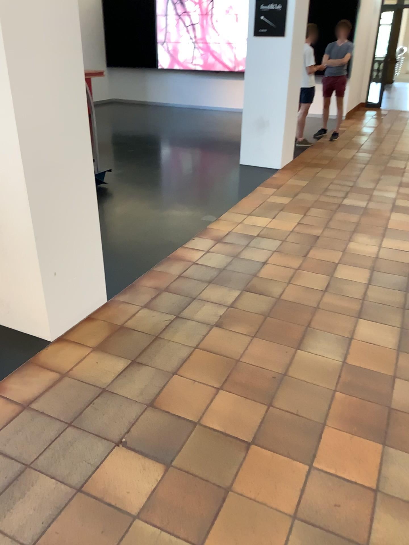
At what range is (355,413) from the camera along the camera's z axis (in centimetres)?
210

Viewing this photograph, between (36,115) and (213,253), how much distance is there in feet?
6.10

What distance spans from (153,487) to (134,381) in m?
0.63

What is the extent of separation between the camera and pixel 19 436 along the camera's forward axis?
6.31ft

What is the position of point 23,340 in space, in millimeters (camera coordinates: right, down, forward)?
(-1012, 416, 2549)

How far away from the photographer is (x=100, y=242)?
3682 millimetres

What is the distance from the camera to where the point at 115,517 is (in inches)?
63.1

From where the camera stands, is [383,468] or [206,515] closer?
[206,515]

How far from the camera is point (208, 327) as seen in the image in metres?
2.70

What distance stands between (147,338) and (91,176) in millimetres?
979

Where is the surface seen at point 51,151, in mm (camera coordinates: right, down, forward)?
(-757, -573, 2254)

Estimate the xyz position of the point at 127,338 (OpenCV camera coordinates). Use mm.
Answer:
(-432, 410, 2588)

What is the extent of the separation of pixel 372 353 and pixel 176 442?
1225 mm

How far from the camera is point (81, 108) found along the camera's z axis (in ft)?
7.87

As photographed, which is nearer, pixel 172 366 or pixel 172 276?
pixel 172 366

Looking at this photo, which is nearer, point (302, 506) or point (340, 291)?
point (302, 506)

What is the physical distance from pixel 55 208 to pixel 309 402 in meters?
1.60

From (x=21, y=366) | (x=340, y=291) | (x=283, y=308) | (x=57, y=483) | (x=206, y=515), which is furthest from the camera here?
(x=340, y=291)

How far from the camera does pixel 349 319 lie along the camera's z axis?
281 centimetres

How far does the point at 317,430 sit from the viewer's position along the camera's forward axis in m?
2.00

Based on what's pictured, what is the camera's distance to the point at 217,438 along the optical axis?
6.36 ft

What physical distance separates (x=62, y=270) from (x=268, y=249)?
1.81 m

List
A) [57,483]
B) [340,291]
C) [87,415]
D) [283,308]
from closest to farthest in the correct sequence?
[57,483] < [87,415] < [283,308] < [340,291]
